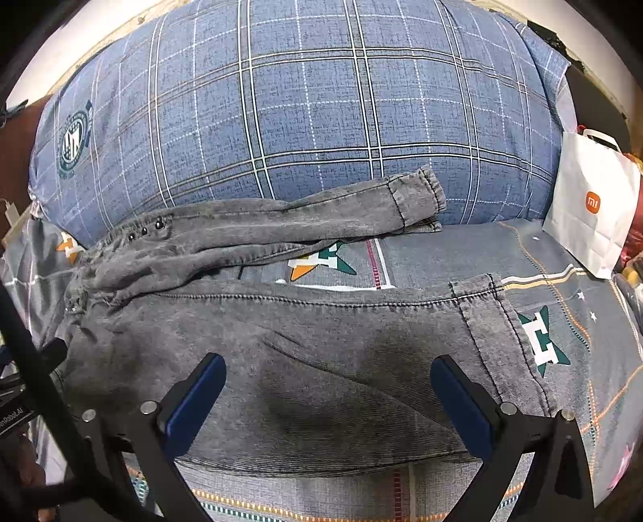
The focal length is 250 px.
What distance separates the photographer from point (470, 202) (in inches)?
12.14

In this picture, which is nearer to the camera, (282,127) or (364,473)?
(364,473)

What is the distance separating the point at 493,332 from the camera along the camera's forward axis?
0.551 feet

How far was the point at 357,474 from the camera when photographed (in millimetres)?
112

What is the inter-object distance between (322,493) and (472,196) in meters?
0.390

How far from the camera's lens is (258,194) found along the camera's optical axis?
13.83 inches

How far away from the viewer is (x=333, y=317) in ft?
0.651

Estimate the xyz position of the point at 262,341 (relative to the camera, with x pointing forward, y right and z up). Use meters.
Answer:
(0.188, -0.051, -0.047)

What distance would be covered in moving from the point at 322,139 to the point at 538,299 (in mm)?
335

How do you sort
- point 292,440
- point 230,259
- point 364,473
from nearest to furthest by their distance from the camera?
point 364,473 → point 292,440 → point 230,259

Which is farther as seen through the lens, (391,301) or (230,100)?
(230,100)

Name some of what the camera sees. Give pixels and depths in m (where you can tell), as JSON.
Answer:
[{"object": "cuff", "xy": [494, 333], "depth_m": 0.167}, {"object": "grey bedsheet", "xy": [563, 289]}, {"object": "white paper bag", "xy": [595, 209]}]

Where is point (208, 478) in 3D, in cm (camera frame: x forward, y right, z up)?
(11.8, -8.3, -13.8)

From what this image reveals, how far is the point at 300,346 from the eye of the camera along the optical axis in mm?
184

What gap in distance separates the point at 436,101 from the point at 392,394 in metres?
0.341

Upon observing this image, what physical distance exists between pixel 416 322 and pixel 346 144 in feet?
0.839

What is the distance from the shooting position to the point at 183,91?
249mm

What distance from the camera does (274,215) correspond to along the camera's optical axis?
1.039 ft
